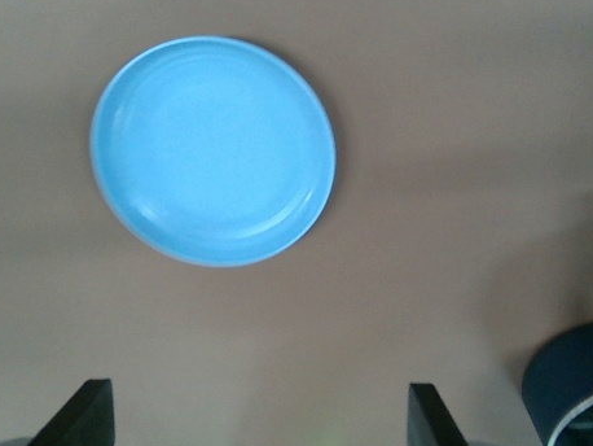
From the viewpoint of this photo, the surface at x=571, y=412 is 453 mm away.
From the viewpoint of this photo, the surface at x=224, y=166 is 429 mm away.
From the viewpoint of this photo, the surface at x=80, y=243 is 479 mm away.
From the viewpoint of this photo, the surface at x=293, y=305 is 509 mm away.
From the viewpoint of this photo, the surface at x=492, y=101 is 406 mm away.
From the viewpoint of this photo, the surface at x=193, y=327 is 525 mm away.
